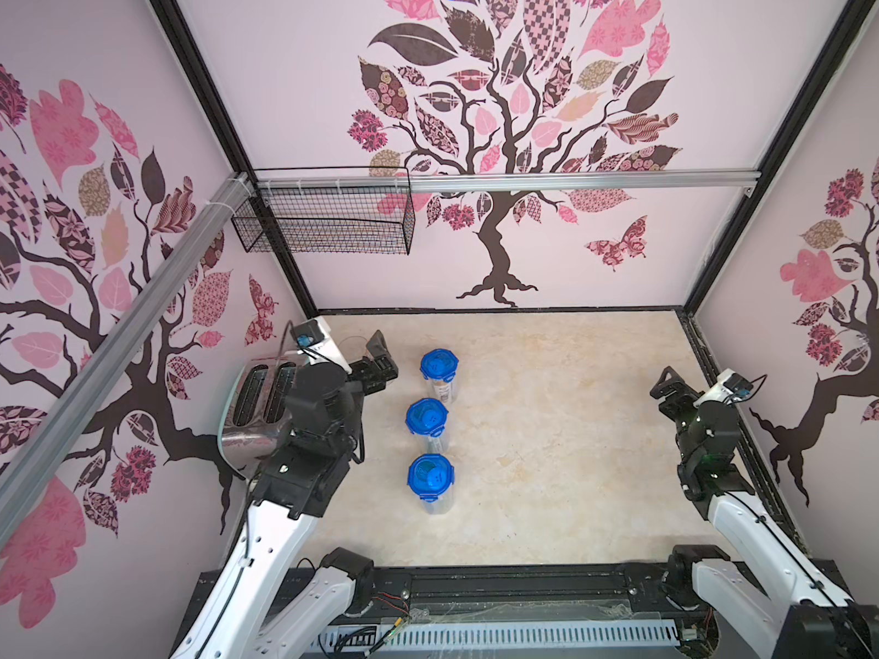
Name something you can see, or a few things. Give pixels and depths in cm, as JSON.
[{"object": "far blue lid container", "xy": [440, 367], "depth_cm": 92.2}]
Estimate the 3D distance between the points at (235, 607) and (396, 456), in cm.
54.6
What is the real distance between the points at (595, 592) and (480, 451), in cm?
36.2
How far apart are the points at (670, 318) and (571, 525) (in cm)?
71.7
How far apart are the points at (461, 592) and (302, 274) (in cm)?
93.2
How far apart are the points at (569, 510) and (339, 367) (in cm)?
61.4
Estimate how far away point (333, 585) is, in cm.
61.0
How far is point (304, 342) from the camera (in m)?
0.53
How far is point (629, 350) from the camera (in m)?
1.14
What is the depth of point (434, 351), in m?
0.95
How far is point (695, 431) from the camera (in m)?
0.64
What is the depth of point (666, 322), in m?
1.22
